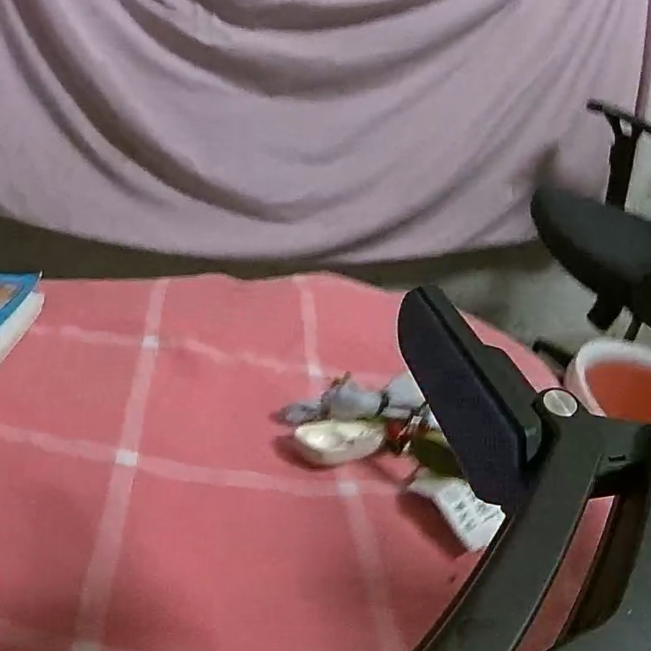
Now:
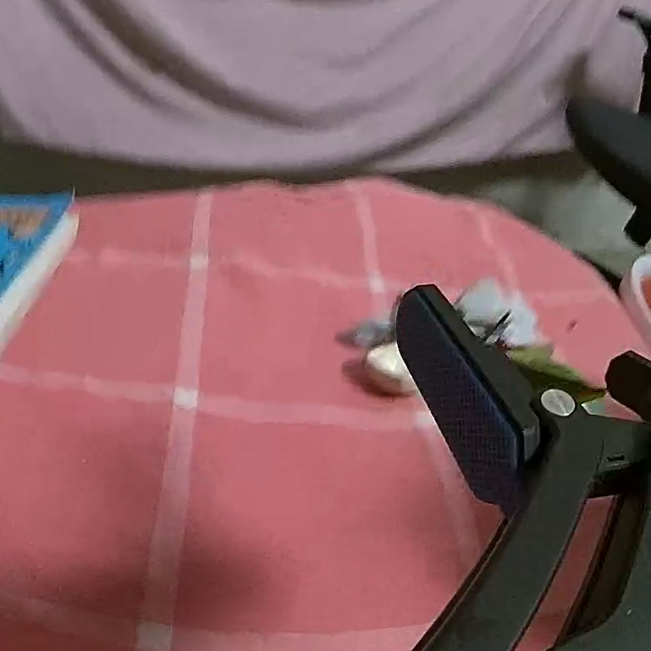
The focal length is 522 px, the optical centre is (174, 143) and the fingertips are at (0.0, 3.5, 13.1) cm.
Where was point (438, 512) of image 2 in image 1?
[354, 568]
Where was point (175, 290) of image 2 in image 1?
[126, 364]
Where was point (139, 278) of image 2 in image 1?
[94, 351]
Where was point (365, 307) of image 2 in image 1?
[300, 389]
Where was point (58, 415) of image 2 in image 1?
[12, 464]
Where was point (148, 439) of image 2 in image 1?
[90, 490]
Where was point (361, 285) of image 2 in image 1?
[299, 370]
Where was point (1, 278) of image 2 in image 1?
out of view
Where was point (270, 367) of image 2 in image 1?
[206, 436]
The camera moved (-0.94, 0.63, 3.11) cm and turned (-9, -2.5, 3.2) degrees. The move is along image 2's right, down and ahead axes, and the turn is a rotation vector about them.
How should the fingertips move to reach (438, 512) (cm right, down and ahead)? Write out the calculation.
Same point in image 1: (354, 568)
Lens distortion: too large to triangulate
Depth by eye ≈ 13.5 cm
Right of the camera ≈ 9.5 cm
Down from the camera ≈ 13.4 cm
Offset = (right, down, depth) - fingertips = (9.5, 13.4, 13.5) - (0.0, 3.5, 13.1) = (9.5, 9.9, 0.4) cm
If I closed now, would that point be between the fingertips? no
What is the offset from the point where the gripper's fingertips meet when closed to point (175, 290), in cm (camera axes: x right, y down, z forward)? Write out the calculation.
Same point in image 1: (126, 364)
Lens distortion: too large to triangulate
Depth by eye ≈ 25.6 cm
Right of the camera ≈ 0.1 cm
Down from the camera ≈ 7.4 cm
Offset = (right, down, depth) - fingertips = (0.1, 7.4, 25.6) - (0.0, 3.5, 13.1) = (0.1, 3.9, 12.5) cm
If I closed now, would that point be between the fingertips? no
